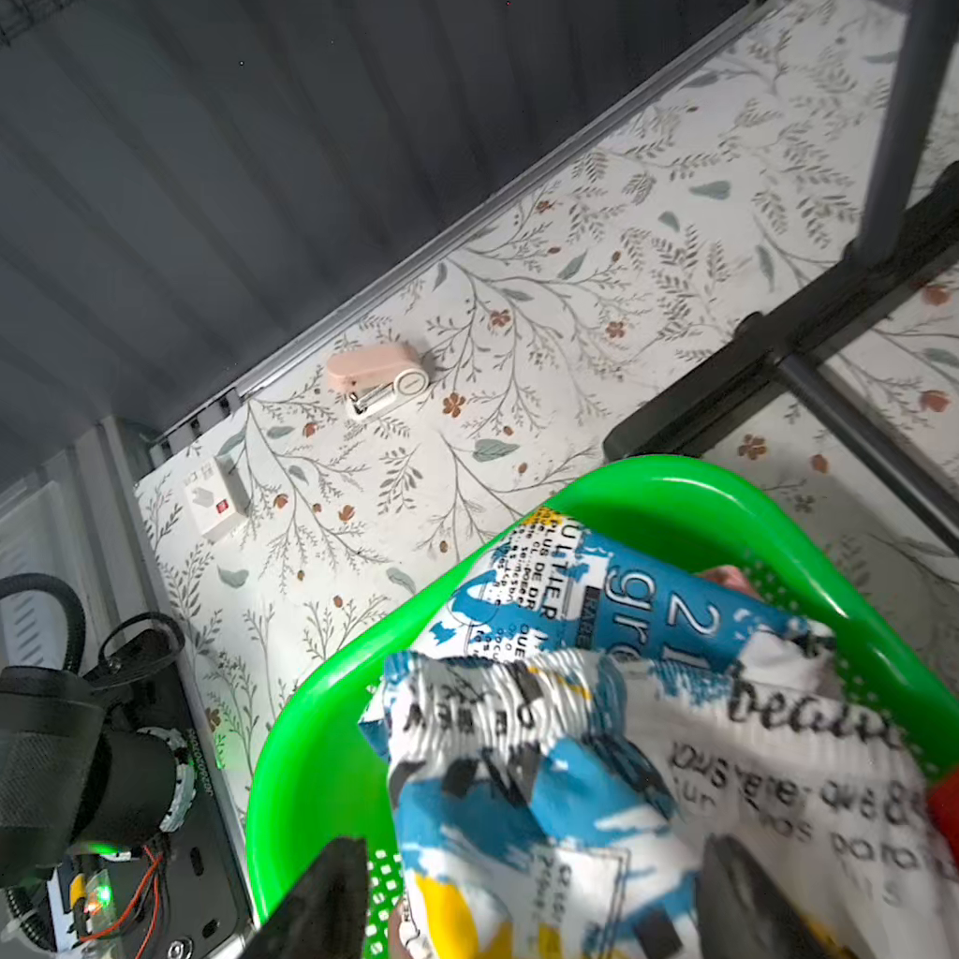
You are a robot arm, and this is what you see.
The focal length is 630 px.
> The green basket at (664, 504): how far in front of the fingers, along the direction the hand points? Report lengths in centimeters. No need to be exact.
20 cm
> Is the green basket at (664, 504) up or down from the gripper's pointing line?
down
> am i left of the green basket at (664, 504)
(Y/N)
Y
